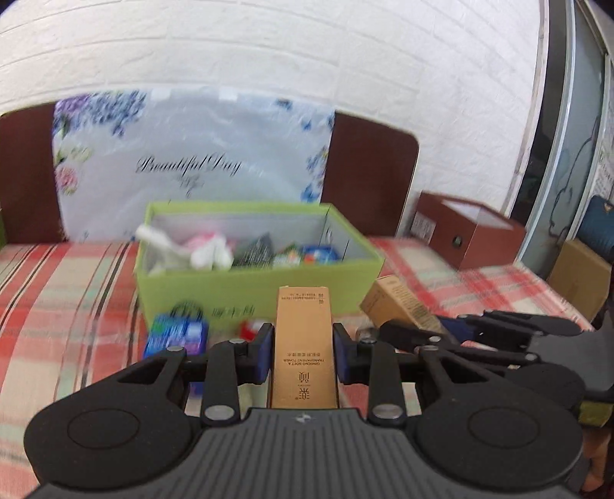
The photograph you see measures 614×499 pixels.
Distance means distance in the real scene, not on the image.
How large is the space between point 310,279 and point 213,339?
0.405 feet

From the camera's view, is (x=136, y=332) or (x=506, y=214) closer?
(x=136, y=332)

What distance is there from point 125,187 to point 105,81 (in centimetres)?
18.5

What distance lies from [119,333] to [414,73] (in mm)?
666

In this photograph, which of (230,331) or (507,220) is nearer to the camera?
(230,331)

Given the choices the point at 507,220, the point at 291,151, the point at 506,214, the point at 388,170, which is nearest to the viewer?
the point at 291,151

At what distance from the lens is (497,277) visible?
0.55 meters

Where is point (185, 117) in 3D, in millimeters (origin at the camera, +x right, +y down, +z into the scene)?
(-178, -215, 368)

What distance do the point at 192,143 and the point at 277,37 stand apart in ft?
0.74

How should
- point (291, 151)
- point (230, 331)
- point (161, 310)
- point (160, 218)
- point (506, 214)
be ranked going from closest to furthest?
point (161, 310) < point (230, 331) < point (160, 218) < point (291, 151) < point (506, 214)

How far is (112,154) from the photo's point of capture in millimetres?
349

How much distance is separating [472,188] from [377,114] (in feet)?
1.28

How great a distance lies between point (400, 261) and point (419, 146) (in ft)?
0.83

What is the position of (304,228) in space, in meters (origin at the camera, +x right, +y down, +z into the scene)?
(0.002, -0.049, 0.451)

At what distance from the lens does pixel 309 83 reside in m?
0.42

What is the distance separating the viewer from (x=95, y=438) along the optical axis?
4.0 centimetres

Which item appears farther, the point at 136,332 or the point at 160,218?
the point at 160,218

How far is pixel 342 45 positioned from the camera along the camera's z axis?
39.8 centimetres

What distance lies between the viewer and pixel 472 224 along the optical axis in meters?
0.48

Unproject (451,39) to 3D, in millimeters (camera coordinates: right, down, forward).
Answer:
(333, -496, 434)

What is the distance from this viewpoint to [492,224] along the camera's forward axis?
660mm

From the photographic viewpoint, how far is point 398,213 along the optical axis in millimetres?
603

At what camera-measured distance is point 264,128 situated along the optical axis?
42.1 cm
